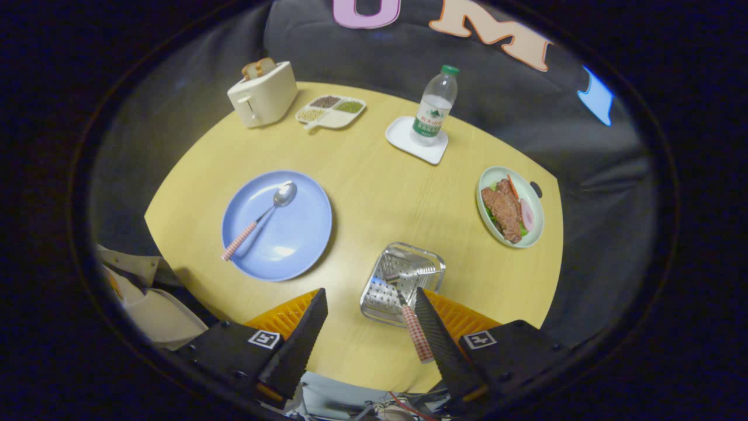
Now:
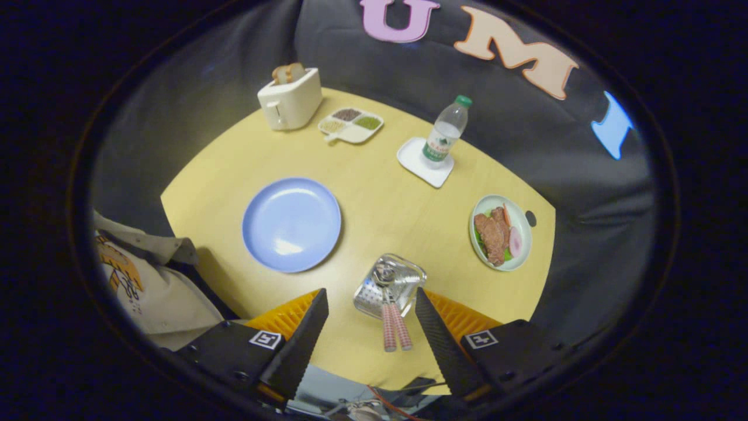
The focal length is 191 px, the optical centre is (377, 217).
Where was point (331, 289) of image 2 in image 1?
[332, 289]
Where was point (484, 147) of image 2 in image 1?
[474, 122]
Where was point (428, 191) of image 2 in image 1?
[425, 169]
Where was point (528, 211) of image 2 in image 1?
[532, 182]
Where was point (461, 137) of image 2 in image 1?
[451, 111]
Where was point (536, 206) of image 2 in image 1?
[538, 176]
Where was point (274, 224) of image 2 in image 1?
[258, 225]
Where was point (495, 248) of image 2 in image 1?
[510, 223]
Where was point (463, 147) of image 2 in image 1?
[453, 123]
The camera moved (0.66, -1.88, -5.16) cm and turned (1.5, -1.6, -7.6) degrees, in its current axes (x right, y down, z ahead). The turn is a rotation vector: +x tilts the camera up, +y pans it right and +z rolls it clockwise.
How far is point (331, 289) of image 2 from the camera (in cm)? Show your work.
Match in image 1: (332, 289)
Lens distortion: too large to triangulate
Depth ~ 32.5 cm
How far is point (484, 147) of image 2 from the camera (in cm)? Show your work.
Match in image 1: (474, 122)
Lens distortion: too large to triangulate
Depth ~ 55.3 cm
